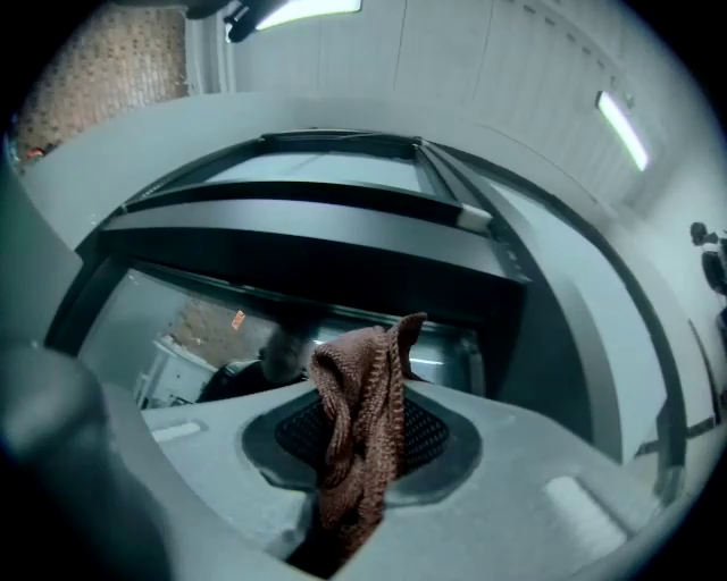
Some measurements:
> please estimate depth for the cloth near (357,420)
7.6 cm
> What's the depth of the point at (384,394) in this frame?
7.9 cm
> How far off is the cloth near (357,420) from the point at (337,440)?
1.4 cm
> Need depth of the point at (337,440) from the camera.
6.6 cm
